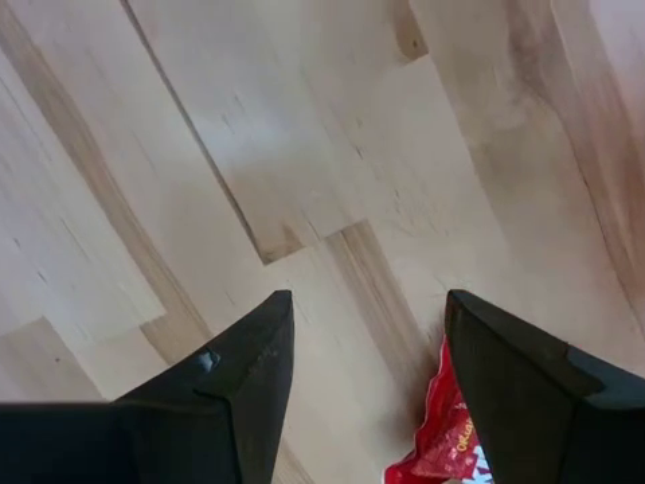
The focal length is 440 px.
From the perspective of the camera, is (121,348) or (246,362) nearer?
(246,362)

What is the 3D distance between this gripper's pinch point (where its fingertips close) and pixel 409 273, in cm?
6.7

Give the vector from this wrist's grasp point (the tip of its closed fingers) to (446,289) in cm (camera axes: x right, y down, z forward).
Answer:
(3.5, 0.1, 6.5)

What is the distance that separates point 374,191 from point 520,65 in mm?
69

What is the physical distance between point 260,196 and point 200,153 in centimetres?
2.6

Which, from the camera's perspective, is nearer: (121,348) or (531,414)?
(531,414)

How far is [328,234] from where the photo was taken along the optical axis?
0.552 ft

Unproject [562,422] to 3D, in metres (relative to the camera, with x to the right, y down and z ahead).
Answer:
(0.036, 0.027, 0.063)

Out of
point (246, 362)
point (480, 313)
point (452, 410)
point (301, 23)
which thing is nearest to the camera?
point (246, 362)

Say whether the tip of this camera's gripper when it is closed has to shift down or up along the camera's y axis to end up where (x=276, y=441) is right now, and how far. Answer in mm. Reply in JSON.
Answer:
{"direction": "down", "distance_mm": 21}

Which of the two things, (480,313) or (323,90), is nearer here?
(480,313)

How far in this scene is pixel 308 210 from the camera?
0.544 ft

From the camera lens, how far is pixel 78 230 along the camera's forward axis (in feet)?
0.551

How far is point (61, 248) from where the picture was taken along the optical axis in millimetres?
170

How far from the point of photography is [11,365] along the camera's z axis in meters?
0.182

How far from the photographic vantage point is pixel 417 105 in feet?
0.513

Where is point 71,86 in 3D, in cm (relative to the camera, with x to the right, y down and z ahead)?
(-8.8, -5.4, 15.5)

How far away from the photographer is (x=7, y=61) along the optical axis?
153 mm

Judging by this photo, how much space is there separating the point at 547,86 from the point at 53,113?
178 mm

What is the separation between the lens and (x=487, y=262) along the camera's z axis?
0.171 meters

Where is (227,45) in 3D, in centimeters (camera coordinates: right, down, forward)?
(-3.3, -6.8, 15.2)

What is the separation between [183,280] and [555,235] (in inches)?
5.80

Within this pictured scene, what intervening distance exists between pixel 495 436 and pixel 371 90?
117mm

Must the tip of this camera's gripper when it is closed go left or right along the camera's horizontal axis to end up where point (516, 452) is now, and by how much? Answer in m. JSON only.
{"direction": "right", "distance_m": 0.020}

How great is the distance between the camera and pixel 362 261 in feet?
0.561

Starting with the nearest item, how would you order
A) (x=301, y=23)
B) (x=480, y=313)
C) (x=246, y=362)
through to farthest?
1. (x=246, y=362)
2. (x=480, y=313)
3. (x=301, y=23)

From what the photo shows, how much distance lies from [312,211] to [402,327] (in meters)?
0.060
